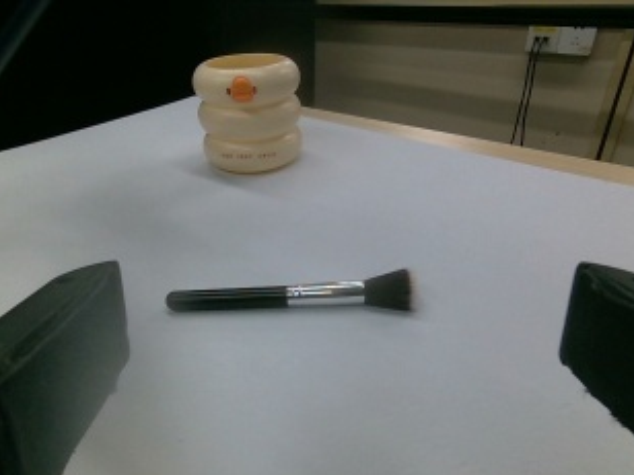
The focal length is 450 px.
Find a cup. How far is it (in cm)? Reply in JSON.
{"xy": [245, 83], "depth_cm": 39.0}
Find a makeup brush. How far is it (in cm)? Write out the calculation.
Position in the image: (383, 293)
Endpoints: (169, 292), (410, 289)
Span in the image = √((410 - 169)² + (292 - 289)²) = 241 px
Physical span ≈ 14.5 cm
Distance = focal length × physical span / span in the image = 450 × 14.5 / 241 = 27.1 cm
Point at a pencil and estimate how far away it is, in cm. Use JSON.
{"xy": [13, 27], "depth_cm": 17.5}
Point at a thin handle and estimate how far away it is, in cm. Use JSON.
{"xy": [268, 297], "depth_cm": 26.6}
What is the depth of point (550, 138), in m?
1.396
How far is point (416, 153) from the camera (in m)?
0.470
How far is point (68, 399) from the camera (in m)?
0.066
